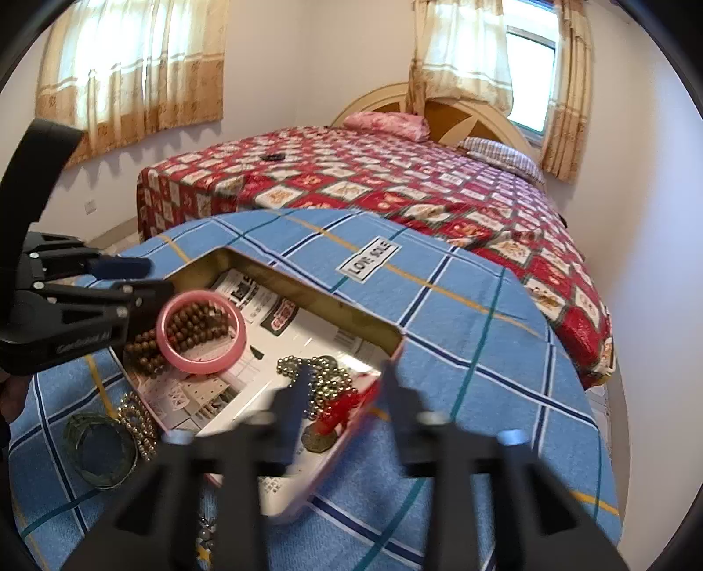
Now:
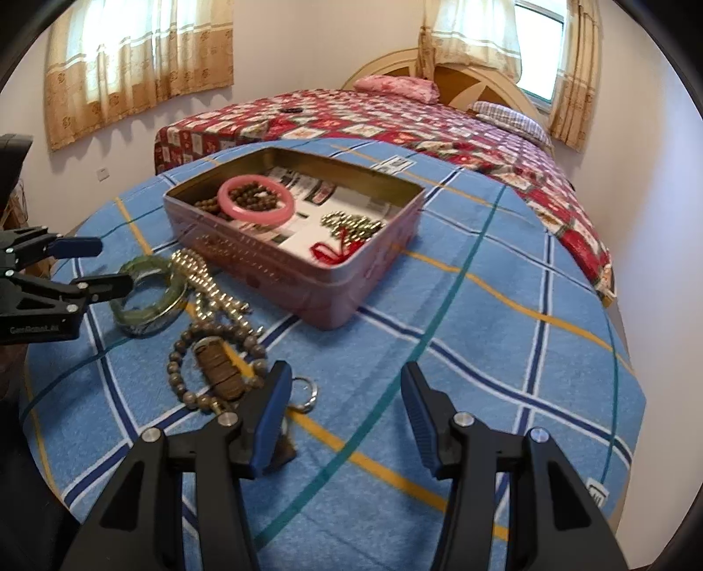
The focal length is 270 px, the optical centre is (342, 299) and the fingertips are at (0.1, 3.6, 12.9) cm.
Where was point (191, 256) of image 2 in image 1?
[138, 406]
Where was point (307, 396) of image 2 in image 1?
out of view
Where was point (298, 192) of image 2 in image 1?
[254, 310]
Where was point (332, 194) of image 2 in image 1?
[294, 318]
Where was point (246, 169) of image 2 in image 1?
[198, 270]
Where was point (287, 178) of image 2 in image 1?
[243, 286]
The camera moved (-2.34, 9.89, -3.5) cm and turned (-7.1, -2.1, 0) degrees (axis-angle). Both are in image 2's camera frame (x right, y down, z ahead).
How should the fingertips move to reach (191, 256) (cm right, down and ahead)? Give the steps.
Same point in image 1: (138, 406)
Lens distortion: too large to triangulate
Estimated depth ≈ 19.9 cm
Right of the camera ≈ -12.8 cm
Down from the camera ≈ -3.6 cm
From the fingertips = (right, down, depth) − fingertips = (-12.8, -3.6, 19.9) − (0.1, 3.6, 12.9) = (-12.9, -7.2, 7.0) cm
Is that point where the fingertips would close? no
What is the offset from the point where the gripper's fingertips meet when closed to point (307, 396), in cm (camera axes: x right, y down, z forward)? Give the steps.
Same point in image 1: out of view, so can't triangulate
Estimated depth ≈ 13.4 cm
Right of the camera ≈ -1.9 cm
Down from the camera ≈ 5.1 cm
From the fingertips = (right, down, depth) − fingertips = (-1.9, 5.1, 13.4) − (0.1, 3.6, 12.9) = (-2.0, 1.5, 0.5) cm
Is that point where the fingertips would close? maybe
